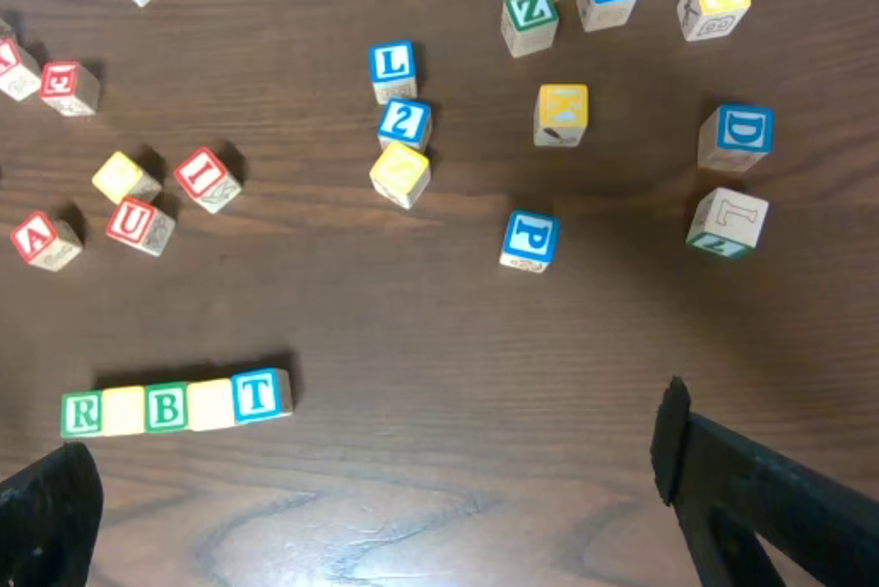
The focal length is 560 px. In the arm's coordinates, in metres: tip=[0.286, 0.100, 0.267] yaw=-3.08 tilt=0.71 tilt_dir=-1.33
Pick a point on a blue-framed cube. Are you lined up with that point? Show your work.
Blue-framed cube: at (529, 250)
Going straight down, the gripper lands at: (432, 444)
Gap right in the picture ≈ 0.064 m
Gap up in the picture ≈ 0.116 m
Picture right, in the arm's axes = (cos(yaw), sin(yaw)) = (cos(-3.08), sin(-3.08)) = (-0.998, -0.062)
Picture up, in the arm's axes = (-sin(yaw), cos(yaw)) = (0.062, -0.998)
Move = gap right × picture right + gap up × picture up = 0.064 × (-0.998, -0.062) + 0.116 × (0.062, -0.998) = (-0.057, -0.120) m
Target = tip + move = (0.286, 0.100) + (-0.057, -0.120) = (0.229, -0.020) m
Distance to move = √((-0.057)² + (-0.120)²) = 0.133 m
Lined up (within 0.02 m)? 0.133 ≥ 0.02, so no
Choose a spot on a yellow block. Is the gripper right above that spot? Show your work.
Yellow block: at (209, 392)
Going straight down, the gripper lands at: (432, 444)
Gap right in the picture ≈ -0.140 m
Gap up in the picture ≈ 0.031 m
Picture right, in the arm's axes = (cos(yaw), sin(yaw)) = (cos(-3.08), sin(-3.08)) = (-0.998, -0.062)
Picture up, in the arm's axes = (-sin(yaw), cos(yaw)) = (0.062, -0.998)
Move = gap right × picture right + gap up × picture up = -0.140 × (-0.998, -0.062) + 0.031 × (0.062, -0.998) = (0.142, -0.022) m
Target = tip + move = (0.286, 0.100) + (0.142, -0.022) = (0.428, 0.078) m
Distance to move = √(0.142² + (-0.022)²) = 0.144 m
Lined up (within 0.02 m)? 0.144 ≥ 0.02, so no
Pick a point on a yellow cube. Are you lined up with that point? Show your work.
Yellow cube: at (399, 173)
Going straight down, the gripper lands at: (432, 444)
Gap right in the picture ≈ -0.016 m
Gap up in the picture ≈ 0.172 m
Picture right, in the arm's axes = (cos(yaw), sin(yaw)) = (cos(-3.08), sin(-3.08)) = (-0.998, -0.062)
Picture up, in the arm's axes = (-sin(yaw), cos(yaw)) = (0.062, -0.998)
Move = gap right × picture right + gap up × picture up = -0.016 × (-0.998, -0.062) + 0.172 × (0.062, -0.998) = (0.027, -0.171) m
Target = tip + move = (0.286, 0.100) + (0.027, -0.171) = (0.313, -0.071) m
Distance to move = √(0.027² + (-0.171)²) = 0.173 m
Lined up (within 0.02 m)? 0.173 ≥ 0.02, so no
